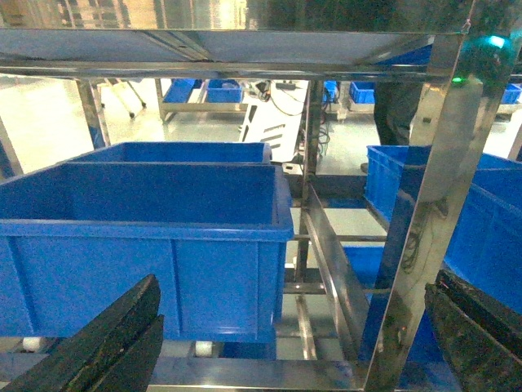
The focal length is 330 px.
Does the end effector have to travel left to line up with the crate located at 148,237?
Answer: yes
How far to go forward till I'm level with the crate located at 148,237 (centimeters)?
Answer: Around 22.3 cm to go.
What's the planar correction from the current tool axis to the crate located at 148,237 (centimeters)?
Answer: It's 14.2 cm left and 14.8 cm down.
